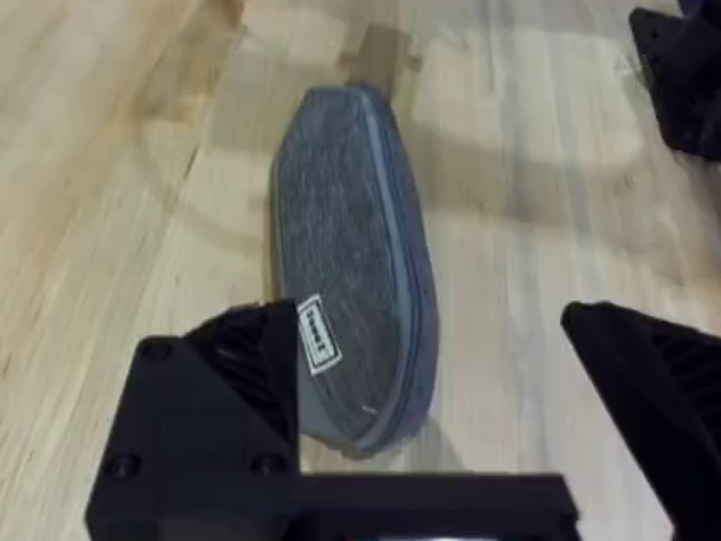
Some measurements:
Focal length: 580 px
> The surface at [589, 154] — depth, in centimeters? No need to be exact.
50 cm
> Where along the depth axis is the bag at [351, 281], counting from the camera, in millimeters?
277 mm
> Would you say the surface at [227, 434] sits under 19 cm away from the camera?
yep
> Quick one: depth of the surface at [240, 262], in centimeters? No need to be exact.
36 cm
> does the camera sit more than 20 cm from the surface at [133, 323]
yep
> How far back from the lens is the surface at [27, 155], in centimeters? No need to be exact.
36 cm
